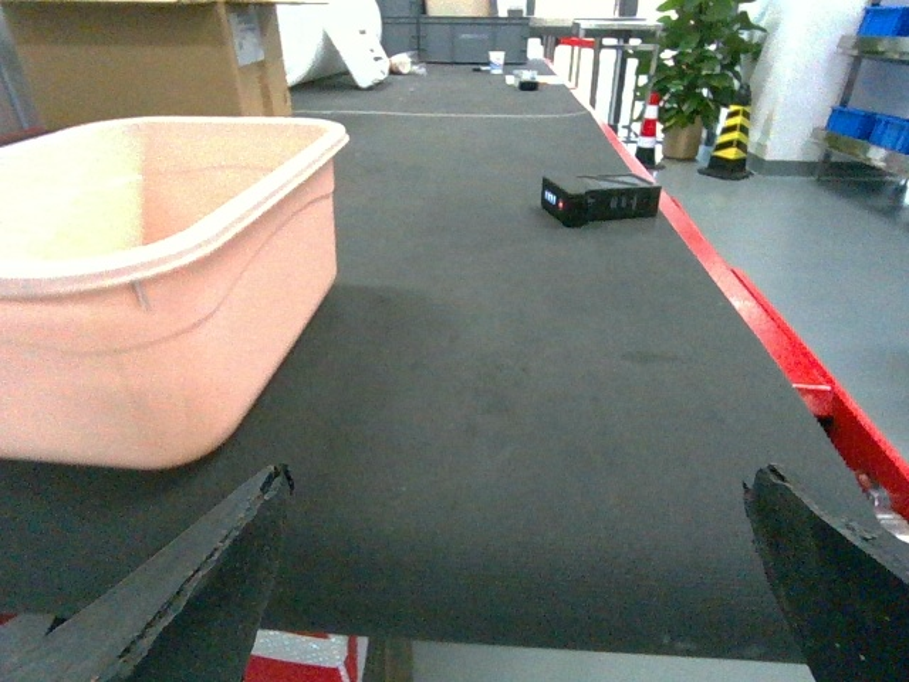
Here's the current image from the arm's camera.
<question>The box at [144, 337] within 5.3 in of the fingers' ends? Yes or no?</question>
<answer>No.</answer>
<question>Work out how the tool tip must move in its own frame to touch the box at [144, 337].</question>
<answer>Left by 6.3 in, down by 2.2 in, forward by 6.0 in.</answer>
